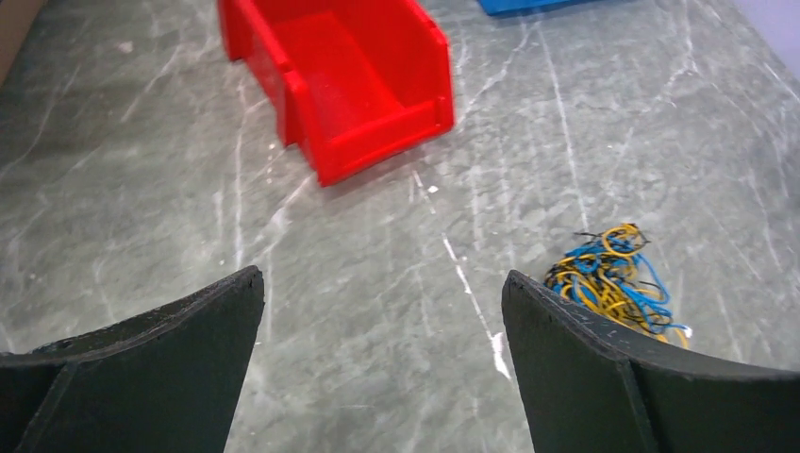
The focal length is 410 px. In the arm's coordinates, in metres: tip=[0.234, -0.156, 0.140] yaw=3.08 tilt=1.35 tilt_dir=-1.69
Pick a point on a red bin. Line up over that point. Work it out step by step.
Red bin: pixel (345, 58)
Spot straight below the gripper: (336, 341)
Gap right in the image ~ -0.014 m (measured parallel to the ground, though from here the point appears right of the landing spot)
Gap up in the image ~ 0.240 m
Image right, in the arm's axes = (cos(yaw), sin(yaw)) = (cos(3.08), sin(3.08)) = (-0.998, 0.062)
Image up, in the arm's axes = (-sin(yaw), cos(yaw)) = (-0.062, -0.998)
Move = gap right * image right + gap up * image up = -0.014 * (-0.998, 0.062) + 0.240 * (-0.062, -0.998) = (-0.001, -0.240) m
New position = tip + move = (0.234, -0.156) + (-0.001, -0.240) = (0.233, -0.396) m
Distance to move = sqrt((-0.001)**2 + (-0.240)**2) = 0.240 m
Lined up before moving (within 0.02 m)? 0.240 >= 0.02, so no
